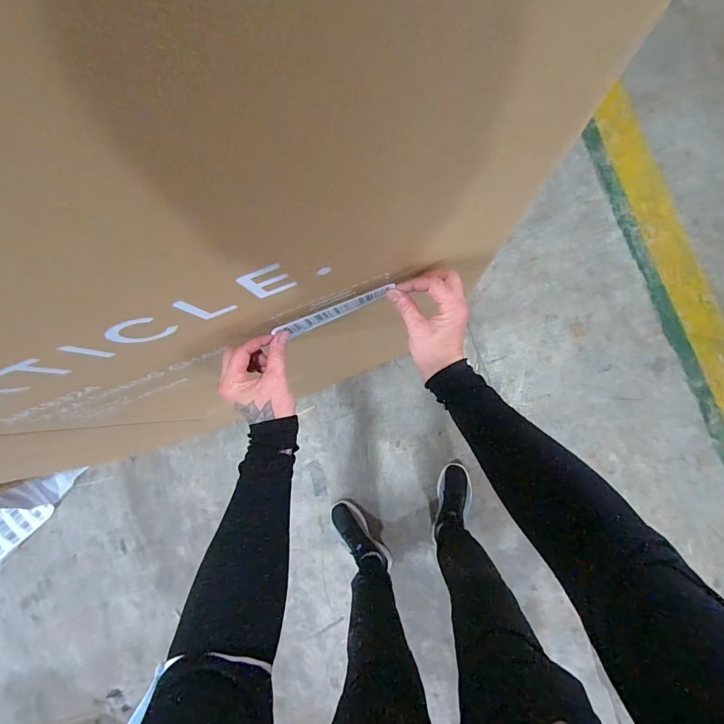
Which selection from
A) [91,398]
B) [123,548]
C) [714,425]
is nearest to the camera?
[91,398]

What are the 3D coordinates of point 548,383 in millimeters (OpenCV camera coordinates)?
(577, 65, 1149)

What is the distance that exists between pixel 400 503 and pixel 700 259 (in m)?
1.165

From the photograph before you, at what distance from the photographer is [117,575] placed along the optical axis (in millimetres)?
1274

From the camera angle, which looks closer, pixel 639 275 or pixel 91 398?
pixel 91 398

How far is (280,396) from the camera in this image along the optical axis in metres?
0.413

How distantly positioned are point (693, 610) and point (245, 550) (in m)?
0.364

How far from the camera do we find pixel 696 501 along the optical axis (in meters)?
1.105

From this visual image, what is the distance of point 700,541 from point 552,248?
100.5cm

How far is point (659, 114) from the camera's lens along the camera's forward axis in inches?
45.48

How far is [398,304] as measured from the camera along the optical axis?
426 mm

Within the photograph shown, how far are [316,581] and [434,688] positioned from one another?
0.460 meters

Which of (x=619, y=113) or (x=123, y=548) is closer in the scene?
(x=619, y=113)

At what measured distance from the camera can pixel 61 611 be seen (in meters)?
1.293

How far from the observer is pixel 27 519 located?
1264 millimetres

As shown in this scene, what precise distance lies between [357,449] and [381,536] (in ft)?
0.933

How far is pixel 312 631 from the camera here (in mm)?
1183

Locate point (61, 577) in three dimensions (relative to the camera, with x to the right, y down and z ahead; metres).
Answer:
(-1.028, 0.738, 1.269)

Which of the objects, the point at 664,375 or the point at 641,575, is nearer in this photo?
the point at 641,575

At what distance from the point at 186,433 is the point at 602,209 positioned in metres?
1.529

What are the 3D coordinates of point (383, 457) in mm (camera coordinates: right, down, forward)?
(70, 310, 1209)

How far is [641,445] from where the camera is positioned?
44.04 inches

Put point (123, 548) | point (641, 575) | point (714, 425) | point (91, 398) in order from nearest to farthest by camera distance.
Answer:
point (641, 575) < point (91, 398) < point (714, 425) < point (123, 548)
